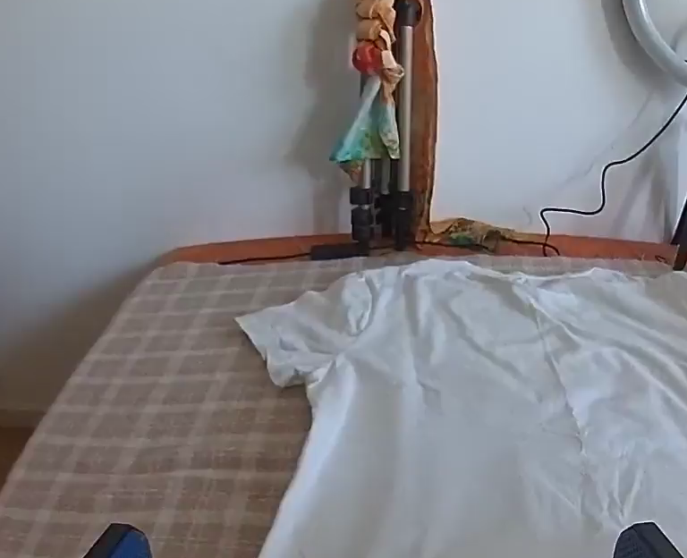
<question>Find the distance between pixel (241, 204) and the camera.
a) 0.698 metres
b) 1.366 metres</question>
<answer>a) 0.698 metres</answer>
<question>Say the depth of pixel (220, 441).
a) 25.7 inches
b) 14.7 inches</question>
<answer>b) 14.7 inches</answer>
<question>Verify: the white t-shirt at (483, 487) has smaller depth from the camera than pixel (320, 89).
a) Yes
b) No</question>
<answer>a) Yes</answer>
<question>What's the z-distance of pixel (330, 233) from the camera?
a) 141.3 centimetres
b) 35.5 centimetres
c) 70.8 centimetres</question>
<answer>c) 70.8 centimetres</answer>
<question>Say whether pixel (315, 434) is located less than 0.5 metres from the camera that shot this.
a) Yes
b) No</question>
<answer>a) Yes</answer>
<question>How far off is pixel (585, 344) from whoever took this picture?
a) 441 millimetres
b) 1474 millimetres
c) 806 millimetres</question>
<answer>a) 441 millimetres</answer>
